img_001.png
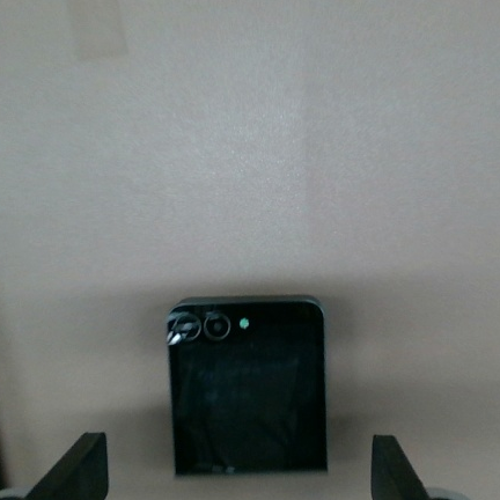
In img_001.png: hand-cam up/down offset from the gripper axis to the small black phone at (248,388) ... up by 1.1 cm
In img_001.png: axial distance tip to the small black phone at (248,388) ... 3.1 cm
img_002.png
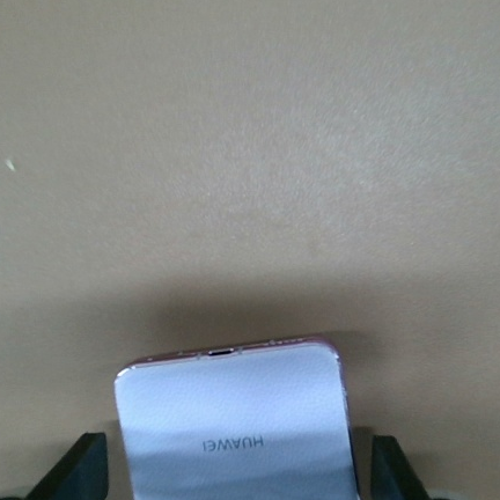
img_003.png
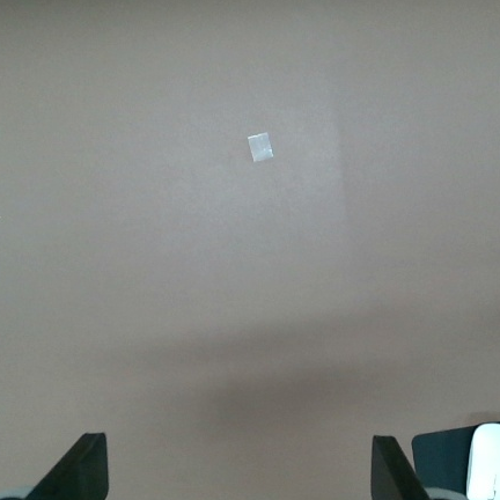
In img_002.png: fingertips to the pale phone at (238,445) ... 2.9 cm
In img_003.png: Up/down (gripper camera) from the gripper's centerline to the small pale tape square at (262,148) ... up
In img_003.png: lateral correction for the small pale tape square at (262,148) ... right by 0.2 cm
